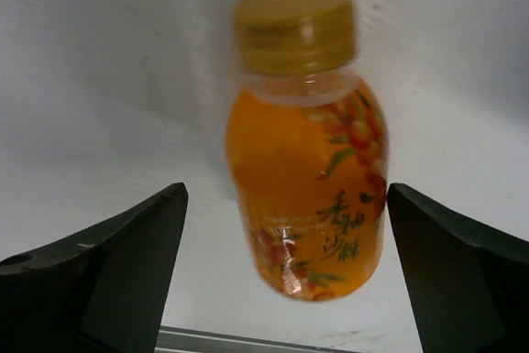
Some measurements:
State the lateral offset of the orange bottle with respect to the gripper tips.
right by 0.7 centimeters
